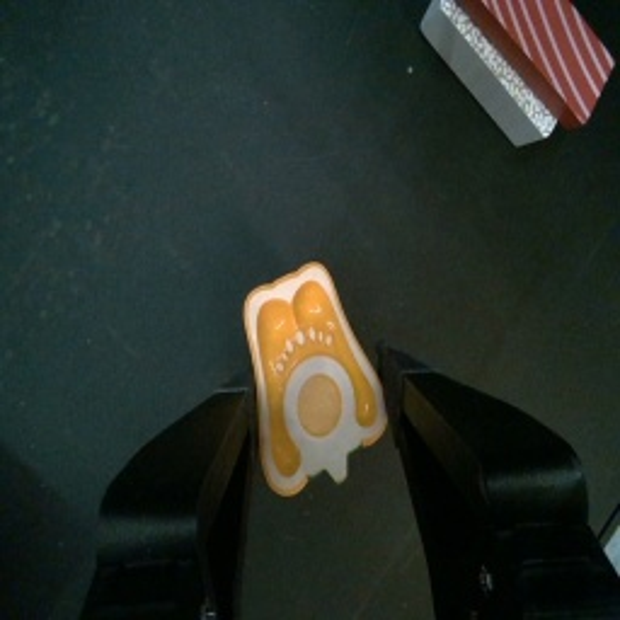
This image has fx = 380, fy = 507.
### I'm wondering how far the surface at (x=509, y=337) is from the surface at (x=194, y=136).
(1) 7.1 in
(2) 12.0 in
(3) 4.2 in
1

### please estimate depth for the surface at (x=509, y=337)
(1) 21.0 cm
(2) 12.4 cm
1

